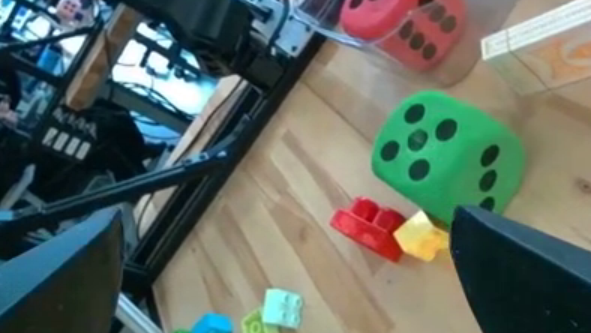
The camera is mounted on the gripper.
* **the die at (446, 153) ahead of fingertips along the gripper's axis:** 21.5 cm
* **the die at (446, 153) left/right of gripper:** Right
